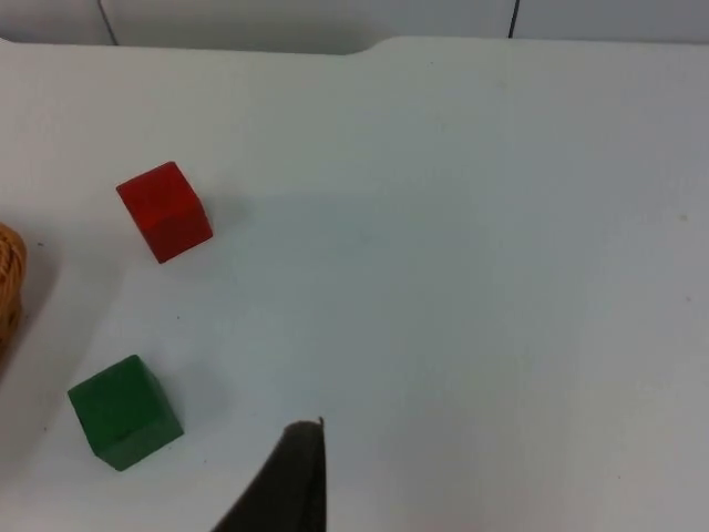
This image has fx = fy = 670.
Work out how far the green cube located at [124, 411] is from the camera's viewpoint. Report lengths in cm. Its depth is about 43.0 centimetres.
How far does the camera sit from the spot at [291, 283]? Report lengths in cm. 53.0 centimetres.
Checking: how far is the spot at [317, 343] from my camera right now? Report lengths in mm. 505 millimetres or so.
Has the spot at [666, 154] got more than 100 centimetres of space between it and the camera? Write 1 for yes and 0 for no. 0
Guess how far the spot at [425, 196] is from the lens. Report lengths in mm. 568 millimetres from the camera.
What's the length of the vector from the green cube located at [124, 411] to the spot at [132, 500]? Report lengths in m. Roughly 0.067 metres.
